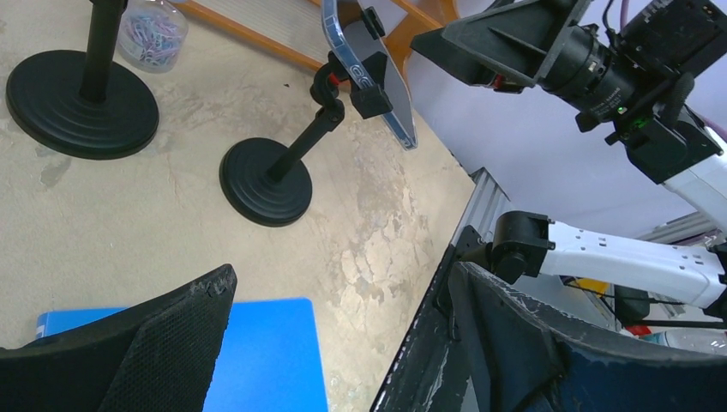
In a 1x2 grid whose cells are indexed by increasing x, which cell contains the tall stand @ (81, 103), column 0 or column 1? Column 0.
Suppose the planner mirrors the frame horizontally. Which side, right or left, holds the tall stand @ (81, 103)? Right.
